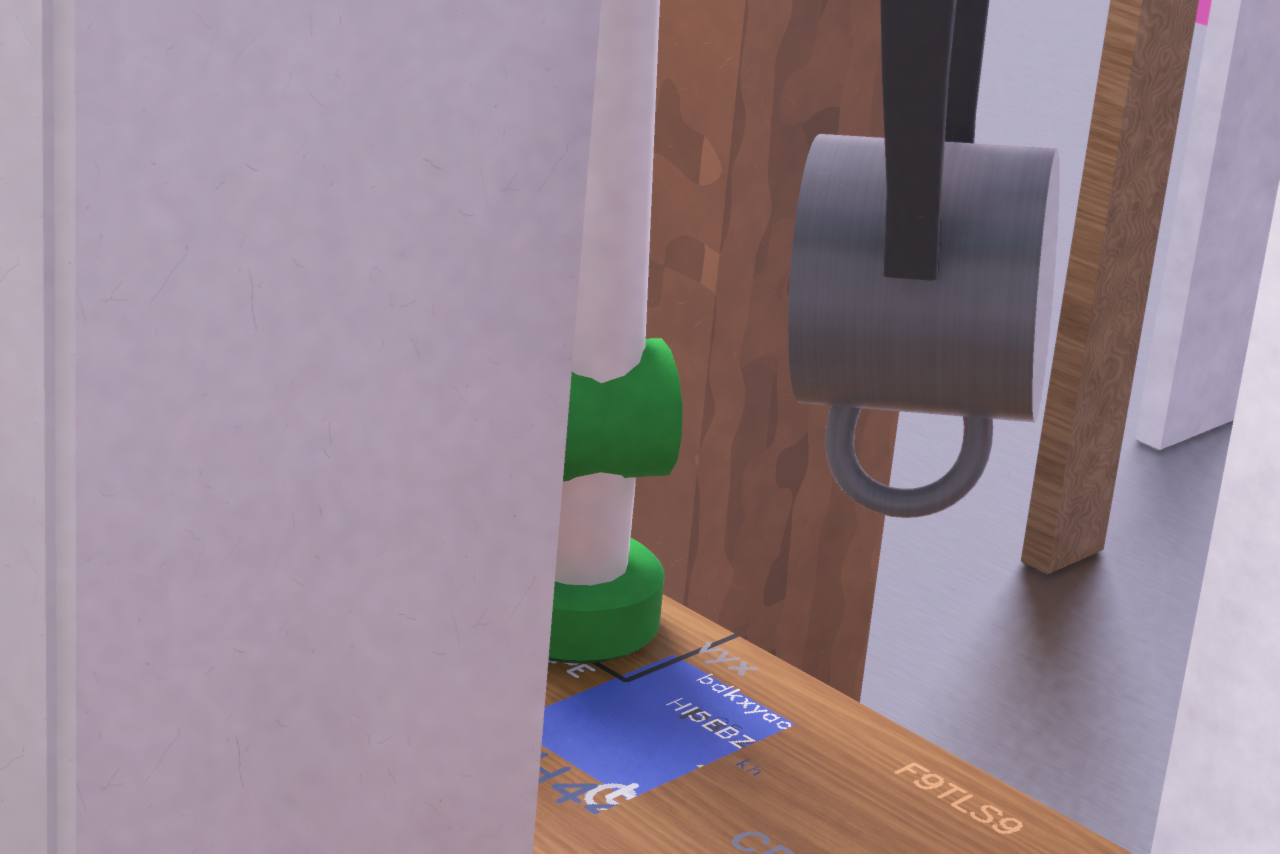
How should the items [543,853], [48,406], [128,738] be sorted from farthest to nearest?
[543,853] > [128,738] > [48,406]

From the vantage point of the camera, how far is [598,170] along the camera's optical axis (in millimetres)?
1238

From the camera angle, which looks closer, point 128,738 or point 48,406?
point 48,406

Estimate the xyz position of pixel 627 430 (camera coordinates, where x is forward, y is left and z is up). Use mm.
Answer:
(1269, 6, -2)

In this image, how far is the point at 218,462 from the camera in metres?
0.763

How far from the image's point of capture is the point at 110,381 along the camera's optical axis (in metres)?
0.722

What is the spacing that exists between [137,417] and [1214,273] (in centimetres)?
315.2

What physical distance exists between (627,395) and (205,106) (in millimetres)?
569

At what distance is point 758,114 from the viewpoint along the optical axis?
236.8 cm

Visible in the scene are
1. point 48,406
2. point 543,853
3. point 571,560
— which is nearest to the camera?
point 48,406

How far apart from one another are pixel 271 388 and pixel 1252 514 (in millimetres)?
1903

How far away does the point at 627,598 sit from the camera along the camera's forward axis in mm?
1301

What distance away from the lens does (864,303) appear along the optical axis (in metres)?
0.870

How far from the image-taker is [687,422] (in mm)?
2480

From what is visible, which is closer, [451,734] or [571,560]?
[451,734]

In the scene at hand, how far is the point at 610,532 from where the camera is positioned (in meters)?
1.300

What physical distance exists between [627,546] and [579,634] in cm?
5.1

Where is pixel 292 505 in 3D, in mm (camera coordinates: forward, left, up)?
(792, 102, -23)

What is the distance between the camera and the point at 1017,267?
2.817ft

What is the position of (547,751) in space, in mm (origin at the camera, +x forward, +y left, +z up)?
(1232, 42, -147)

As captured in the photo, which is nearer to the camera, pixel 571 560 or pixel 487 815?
pixel 487 815

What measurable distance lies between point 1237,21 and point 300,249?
296.5 cm

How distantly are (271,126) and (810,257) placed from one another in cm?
20.8
